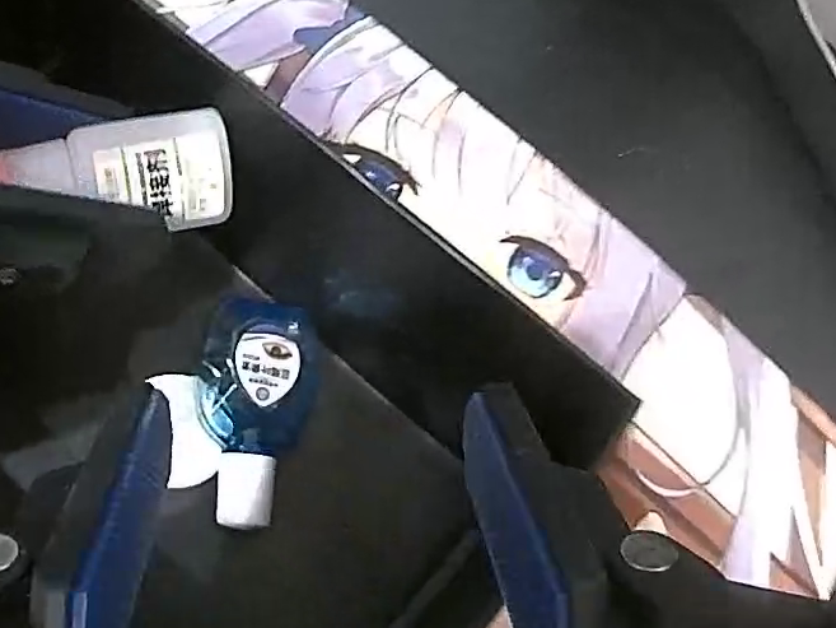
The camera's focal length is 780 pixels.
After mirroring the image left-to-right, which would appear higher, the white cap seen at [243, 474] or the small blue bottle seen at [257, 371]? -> The small blue bottle
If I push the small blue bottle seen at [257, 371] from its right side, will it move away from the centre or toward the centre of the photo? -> Away from the centre
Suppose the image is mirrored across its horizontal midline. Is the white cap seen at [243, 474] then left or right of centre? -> Left
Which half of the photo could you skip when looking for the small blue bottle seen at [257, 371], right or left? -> Right
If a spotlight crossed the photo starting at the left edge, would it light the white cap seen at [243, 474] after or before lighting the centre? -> Before
